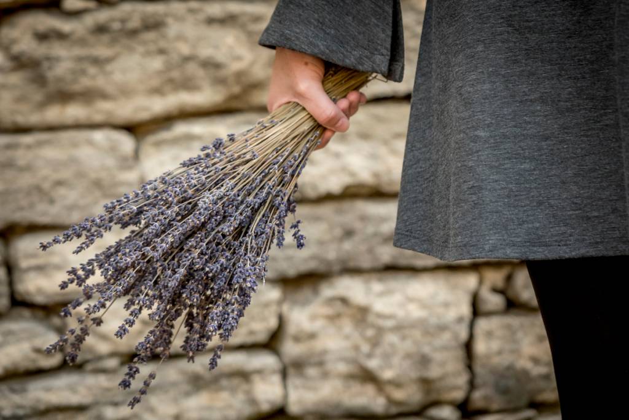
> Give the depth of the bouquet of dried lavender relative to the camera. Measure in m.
0.871 m
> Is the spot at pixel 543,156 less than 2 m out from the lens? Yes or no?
yes
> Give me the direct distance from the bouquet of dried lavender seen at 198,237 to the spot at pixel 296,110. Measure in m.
0.183 m
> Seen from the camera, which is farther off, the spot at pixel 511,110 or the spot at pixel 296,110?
the spot at pixel 296,110
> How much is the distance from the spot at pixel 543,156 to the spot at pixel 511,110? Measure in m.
0.051 m
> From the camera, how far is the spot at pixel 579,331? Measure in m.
0.820 m
